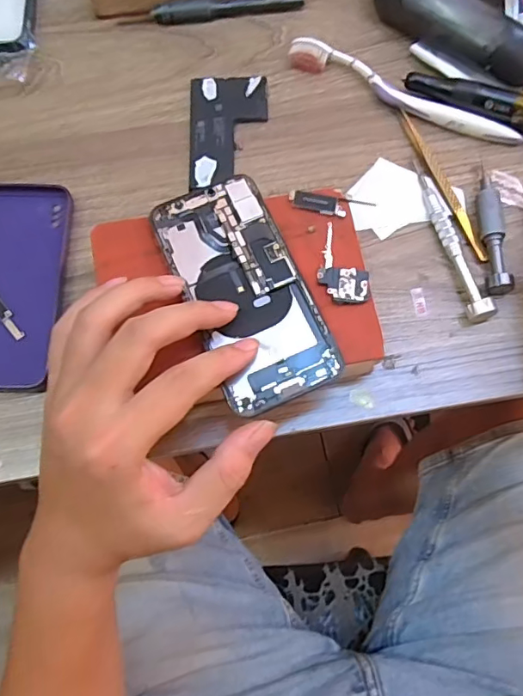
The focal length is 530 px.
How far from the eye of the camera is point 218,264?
31.6cm

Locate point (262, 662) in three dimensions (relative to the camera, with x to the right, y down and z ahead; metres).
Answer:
(0.001, 0.262, 0.437)

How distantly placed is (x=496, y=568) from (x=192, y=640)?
27.1cm

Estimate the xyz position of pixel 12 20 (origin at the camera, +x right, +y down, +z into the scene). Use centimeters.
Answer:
(-18.9, -24.9, 39.9)

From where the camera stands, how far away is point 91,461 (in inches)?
9.46

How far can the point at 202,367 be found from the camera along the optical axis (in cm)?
26.8

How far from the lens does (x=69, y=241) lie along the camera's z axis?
1.194 feet

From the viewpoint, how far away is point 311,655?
0.46 m

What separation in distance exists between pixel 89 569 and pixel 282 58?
37.8 cm

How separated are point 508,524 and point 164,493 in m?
0.36

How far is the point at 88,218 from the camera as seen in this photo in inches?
14.58

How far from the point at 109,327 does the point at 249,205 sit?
119mm

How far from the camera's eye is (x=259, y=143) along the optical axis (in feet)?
1.27

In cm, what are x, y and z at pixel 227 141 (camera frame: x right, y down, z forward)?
(-2.5, -15.1, 38.4)

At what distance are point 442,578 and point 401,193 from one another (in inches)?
13.59

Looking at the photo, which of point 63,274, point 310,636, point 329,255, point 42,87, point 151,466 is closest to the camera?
point 151,466

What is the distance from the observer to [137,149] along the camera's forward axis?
0.39 metres

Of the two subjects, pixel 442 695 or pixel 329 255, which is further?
pixel 442 695

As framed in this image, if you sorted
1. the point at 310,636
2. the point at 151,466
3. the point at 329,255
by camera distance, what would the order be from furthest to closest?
the point at 310,636, the point at 329,255, the point at 151,466

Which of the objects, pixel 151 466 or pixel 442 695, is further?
pixel 442 695

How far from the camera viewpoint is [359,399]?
0.34 meters

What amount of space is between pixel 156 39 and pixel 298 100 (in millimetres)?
125

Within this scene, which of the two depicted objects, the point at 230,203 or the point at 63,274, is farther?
the point at 63,274
